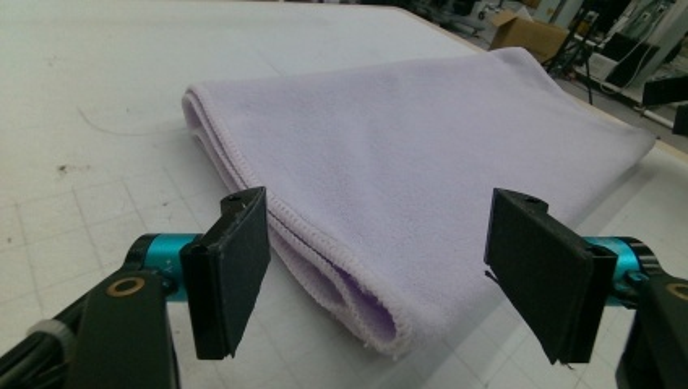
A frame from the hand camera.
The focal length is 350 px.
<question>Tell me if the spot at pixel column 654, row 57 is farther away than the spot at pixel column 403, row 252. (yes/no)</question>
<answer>yes</answer>
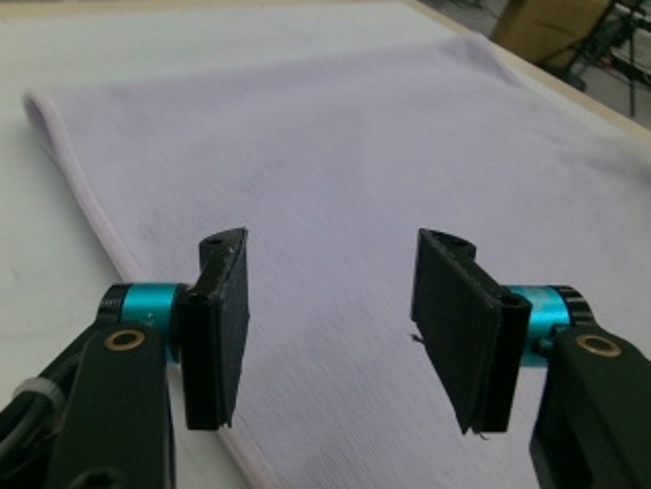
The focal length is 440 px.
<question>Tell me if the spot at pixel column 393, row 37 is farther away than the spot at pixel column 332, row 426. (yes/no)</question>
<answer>yes</answer>
